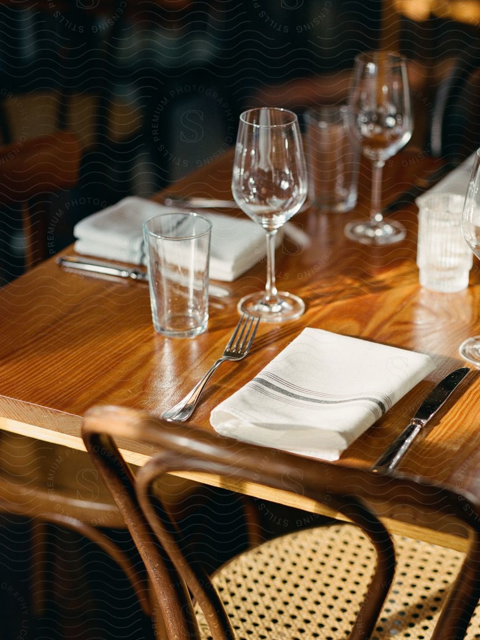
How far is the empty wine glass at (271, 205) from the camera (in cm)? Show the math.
Opposite edges: (268, 107), (268, 323)
Actual size parallel to the image plane ≈ 25.1 cm
Size in pixels = 323 - 107 = 216 px
Focal length ≈ 950 px
Depth = focal length * actual size / size in pixels = 950 * 25.1 / 216 = 110.4 cm
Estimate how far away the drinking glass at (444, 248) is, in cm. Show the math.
Opposite edges: (446, 192), (446, 292)
Actual size parallel to the image plane ≈ 12.3 cm
Size in pixels = 292 - 192 = 100 px
Depth = focal length * actual size / size in pixels = 950 * 12.3 / 100 = 116.8 cm
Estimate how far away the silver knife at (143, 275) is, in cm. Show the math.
Opposite edges: (57, 259), (229, 293)
Actual size parallel to the image plane ≈ 22.7 cm
Size in pixels = sqrt((229 - 57)^2 + (293 - 259)^2) = 175 px
Depth = focal length * actual size / size in pixels = 950 * 22.7 / 175 = 123.2 cm
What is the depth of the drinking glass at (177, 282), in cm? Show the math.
Opposite edges: (177, 212), (177, 337)
Actual size parallel to the image plane ≈ 14.1 cm
Size in pixels = 337 - 212 = 125 px
Depth = focal length * actual size / size in pixels = 950 * 14.1 / 125 = 107.2 cm
